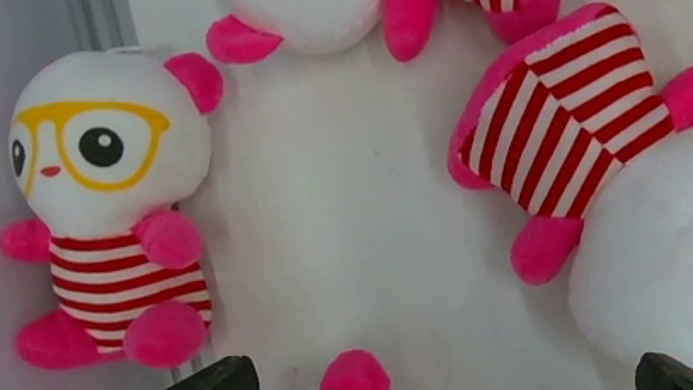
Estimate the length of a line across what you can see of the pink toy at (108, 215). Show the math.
Real size ≈ 17.6 cm
Edge pixels: (102, 359), (116, 53)
Size in the image = √((116 - 102)² + (359 - 53)²) = 306 px
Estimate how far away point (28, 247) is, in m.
0.380
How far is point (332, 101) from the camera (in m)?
0.391
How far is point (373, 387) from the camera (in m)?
0.323
